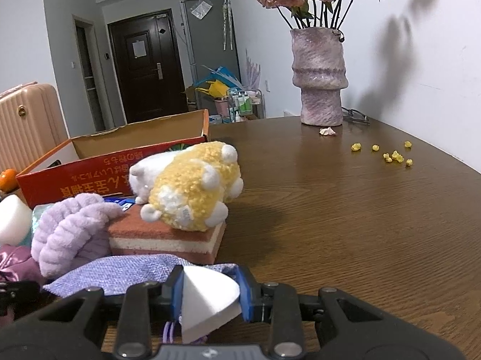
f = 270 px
Since the plush toy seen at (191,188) won't move, the red cardboard box seen at (95,163) must go to the right in the image to meet it.
The depth of the red cardboard box seen at (95,163) relative to the plush toy, from the camera's perspective: farther.
